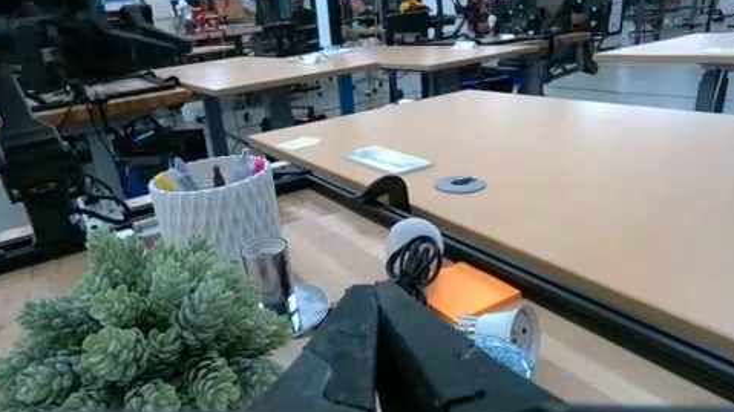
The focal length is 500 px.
Prompt: Is point (455, 106) nearer the camera than point (284, 124), or is it the reverse? Reply in plain English.
Response: Point (455, 106), by the look of it.

Prompt: Would point (377, 328) be farther from the viewpoint than point (613, 316)? Return a boolean.
Response: false

Prompt: Quick one: depth of point (58, 369)? Reply in plain English.
Response: Maybe 220 millimetres.

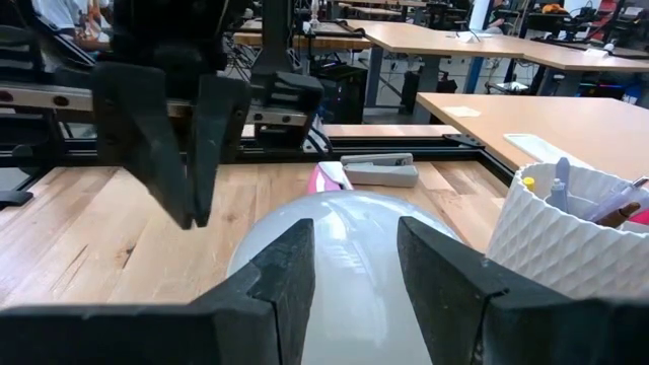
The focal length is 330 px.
Prompt: Is point (223, 203) nearer the camera than point (515, 160), or is it the reverse? Reply in plain English.
Response: Point (223, 203), by the look of it.

Prompt: Would point (440, 300) be farther from the viewpoint than point (607, 158)? Return a boolean.
Response: false

Prompt: Quick one: depth of point (288, 250)? Reply in plain English.
Response: Maybe 79 millimetres.

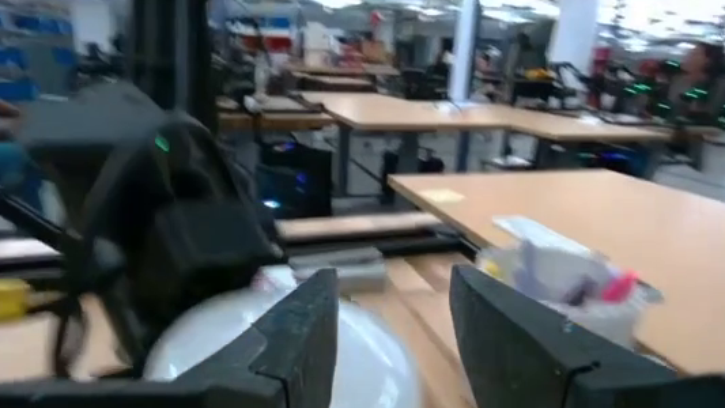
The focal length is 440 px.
Prompt: Is point (501, 22) nearer the camera than point (235, 286), or is it the reverse? Reply in plain English.
Response: Point (235, 286), by the look of it.

Prompt: Would point (467, 355) be farther from the viewpoint than point (456, 242)? Return a boolean.
Response: false

Prompt: Quick one: depth of point (537, 133)? Reply in plain English.
Response: Maybe 2434 millimetres.

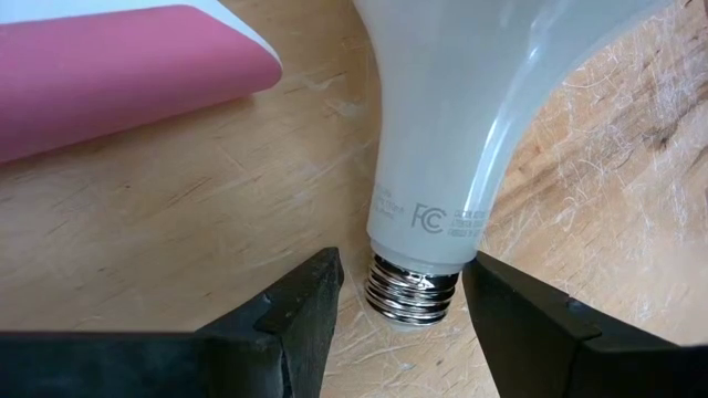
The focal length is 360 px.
Prompt: Is point (254, 302) nearer the camera than point (387, 143), or is it the reverse? Reply in plain English.
Response: Point (254, 302), by the look of it.

Prompt: Would point (493, 97) be farther from the viewpoint than point (398, 370)? Return a boolean.
Response: false

Prompt: Quick one: depth of point (512, 314)? Reply in plain English.
Response: Maybe 74 millimetres.

